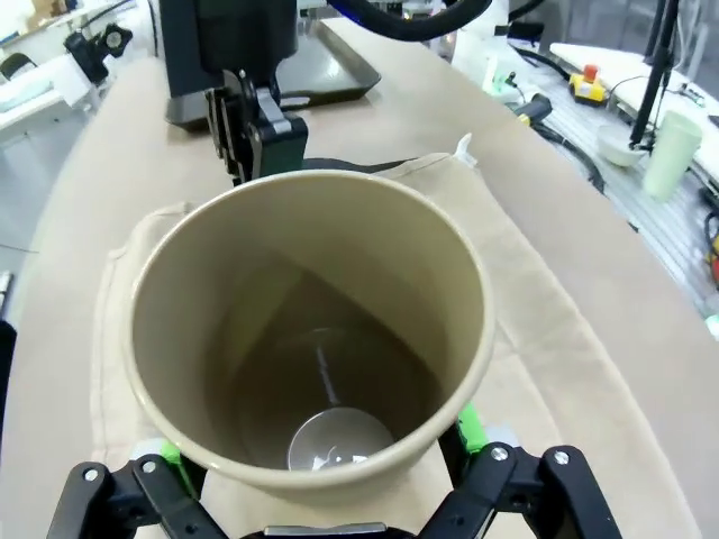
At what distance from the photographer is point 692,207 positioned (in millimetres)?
588

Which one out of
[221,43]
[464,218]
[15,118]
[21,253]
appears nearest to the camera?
[221,43]

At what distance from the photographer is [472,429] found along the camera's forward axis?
10.5cm

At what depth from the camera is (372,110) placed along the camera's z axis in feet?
1.59

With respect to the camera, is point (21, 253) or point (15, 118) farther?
point (21, 253)

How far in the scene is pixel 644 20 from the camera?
2.05 m

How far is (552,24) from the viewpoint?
2812 mm

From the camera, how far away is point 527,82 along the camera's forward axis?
0.83 meters

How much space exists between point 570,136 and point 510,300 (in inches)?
25.67

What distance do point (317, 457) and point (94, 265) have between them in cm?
28.7

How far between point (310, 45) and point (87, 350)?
0.64 m

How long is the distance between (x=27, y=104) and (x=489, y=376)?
44.57 inches

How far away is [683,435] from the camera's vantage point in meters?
0.21

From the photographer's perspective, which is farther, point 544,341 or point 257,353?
point 544,341

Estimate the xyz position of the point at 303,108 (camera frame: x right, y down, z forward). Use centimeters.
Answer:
(-6.1, -21.9, 49.3)

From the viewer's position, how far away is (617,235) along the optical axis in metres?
0.34

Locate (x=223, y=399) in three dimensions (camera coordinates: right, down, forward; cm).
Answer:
(-4.6, 4.3, 13.7)

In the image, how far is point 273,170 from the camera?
232mm

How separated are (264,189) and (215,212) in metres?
0.02

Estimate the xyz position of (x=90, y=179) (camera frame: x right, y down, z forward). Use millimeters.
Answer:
(-322, -123, 422)

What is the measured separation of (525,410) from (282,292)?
0.555 ft

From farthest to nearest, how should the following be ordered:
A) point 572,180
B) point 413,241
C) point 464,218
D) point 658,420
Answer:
point 572,180 → point 464,218 → point 658,420 → point 413,241

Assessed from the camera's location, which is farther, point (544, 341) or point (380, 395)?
point (544, 341)
